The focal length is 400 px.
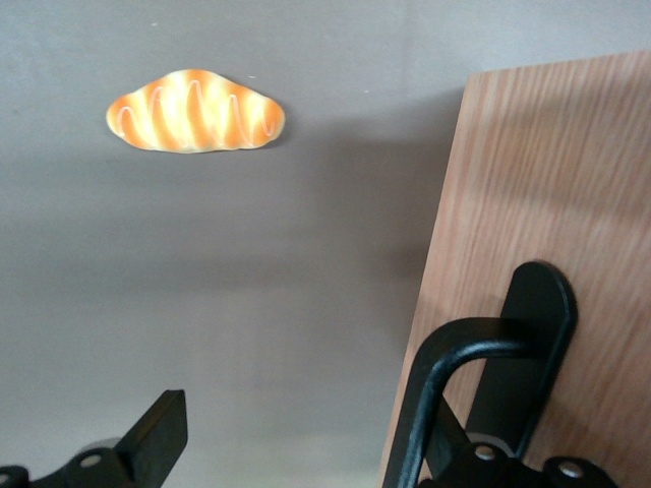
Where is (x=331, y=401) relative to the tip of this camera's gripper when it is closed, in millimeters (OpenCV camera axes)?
(15, 121, 289)

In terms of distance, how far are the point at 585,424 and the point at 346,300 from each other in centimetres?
29.8

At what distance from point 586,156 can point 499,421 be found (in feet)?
0.317

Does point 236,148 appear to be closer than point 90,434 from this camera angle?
Yes

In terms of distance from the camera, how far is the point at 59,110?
322 millimetres

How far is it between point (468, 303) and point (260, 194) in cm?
23.3

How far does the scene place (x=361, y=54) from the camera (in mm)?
327

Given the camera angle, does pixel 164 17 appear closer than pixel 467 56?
Yes

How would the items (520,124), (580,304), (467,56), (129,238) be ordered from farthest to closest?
1. (129,238)
2. (467,56)
3. (520,124)
4. (580,304)

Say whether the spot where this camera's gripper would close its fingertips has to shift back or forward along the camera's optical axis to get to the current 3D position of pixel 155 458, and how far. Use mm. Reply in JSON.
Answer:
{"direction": "back", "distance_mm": 42}

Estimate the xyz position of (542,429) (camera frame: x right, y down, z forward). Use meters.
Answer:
(0.070, 0.059, 0.128)

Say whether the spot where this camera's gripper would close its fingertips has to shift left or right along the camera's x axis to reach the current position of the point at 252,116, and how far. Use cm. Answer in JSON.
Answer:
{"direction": "left", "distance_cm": 4.7}

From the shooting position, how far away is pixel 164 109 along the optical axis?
0.968ft

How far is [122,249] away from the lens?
1.209ft

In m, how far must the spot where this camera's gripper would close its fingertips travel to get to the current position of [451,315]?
0.079

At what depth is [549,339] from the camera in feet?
0.412

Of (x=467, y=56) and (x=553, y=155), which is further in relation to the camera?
(x=467, y=56)

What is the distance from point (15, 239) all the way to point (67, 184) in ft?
0.246

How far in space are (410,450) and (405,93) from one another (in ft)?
0.962

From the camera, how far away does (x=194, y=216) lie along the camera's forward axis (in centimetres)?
36.3

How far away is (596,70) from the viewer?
0.427 ft

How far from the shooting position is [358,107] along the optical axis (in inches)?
13.44

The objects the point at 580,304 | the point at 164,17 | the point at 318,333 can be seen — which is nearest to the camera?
the point at 580,304

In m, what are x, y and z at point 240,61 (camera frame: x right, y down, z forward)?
(-0.072, -0.154, 0.321)

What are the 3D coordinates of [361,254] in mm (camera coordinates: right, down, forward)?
(33, 5, 391)

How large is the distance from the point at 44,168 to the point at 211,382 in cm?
26.2

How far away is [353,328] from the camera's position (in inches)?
16.56
